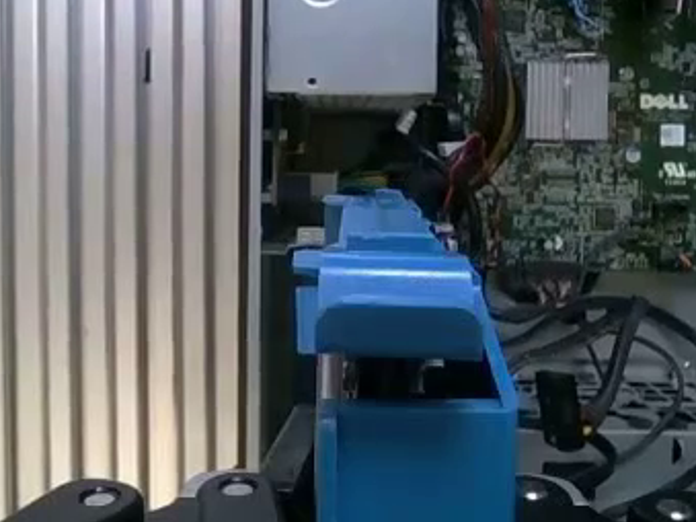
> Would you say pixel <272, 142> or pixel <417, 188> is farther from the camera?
Pixel <417, 188>
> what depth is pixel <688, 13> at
Approximately 436 mm
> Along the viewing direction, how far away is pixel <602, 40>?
Approximately 436 mm
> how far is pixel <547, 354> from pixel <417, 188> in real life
Approximately 138 mm
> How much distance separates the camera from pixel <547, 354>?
Approximately 464 mm
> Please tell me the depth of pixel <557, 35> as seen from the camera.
Approximately 434 mm
